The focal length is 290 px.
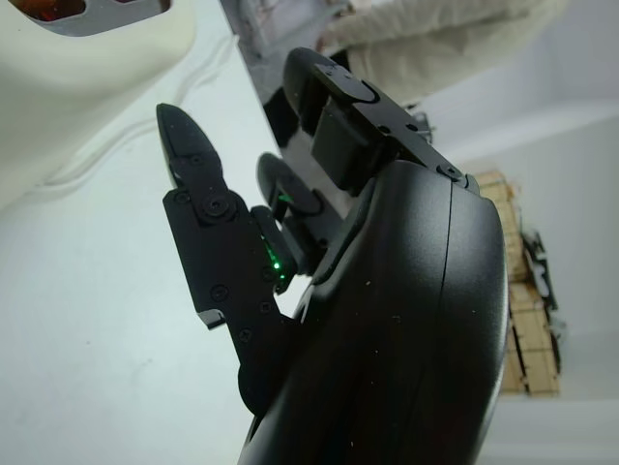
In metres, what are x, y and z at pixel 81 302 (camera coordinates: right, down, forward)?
(-0.163, 0.056, 0.216)

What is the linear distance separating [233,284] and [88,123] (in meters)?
0.128

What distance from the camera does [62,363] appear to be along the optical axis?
198mm

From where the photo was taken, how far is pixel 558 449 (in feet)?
7.275

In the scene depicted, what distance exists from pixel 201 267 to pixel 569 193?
133.65 inches

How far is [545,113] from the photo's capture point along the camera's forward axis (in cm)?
255.3

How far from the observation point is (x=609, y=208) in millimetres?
2359

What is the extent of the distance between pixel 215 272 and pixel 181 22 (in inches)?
5.04

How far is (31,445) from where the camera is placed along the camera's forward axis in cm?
17.3

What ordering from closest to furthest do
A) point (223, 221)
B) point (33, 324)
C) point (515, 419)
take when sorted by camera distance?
point (223, 221)
point (33, 324)
point (515, 419)

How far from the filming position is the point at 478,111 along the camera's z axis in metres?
2.765

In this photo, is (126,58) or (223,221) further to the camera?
(126,58)

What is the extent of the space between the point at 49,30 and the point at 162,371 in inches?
10.08

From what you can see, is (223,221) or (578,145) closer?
(223,221)

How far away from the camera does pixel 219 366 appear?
303 millimetres

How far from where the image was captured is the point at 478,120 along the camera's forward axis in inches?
108.94

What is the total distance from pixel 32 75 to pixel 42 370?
0.651ft

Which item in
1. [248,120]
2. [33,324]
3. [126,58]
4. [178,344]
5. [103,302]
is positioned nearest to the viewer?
[126,58]

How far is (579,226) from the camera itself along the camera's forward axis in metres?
2.461

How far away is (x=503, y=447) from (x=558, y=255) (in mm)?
1700

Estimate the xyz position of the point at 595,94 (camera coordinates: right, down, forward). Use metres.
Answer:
(2.515, -1.129, 2.374)

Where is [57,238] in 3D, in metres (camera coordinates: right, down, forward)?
(-0.179, 0.008, 0.212)

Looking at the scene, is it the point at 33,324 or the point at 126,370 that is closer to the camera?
the point at 33,324
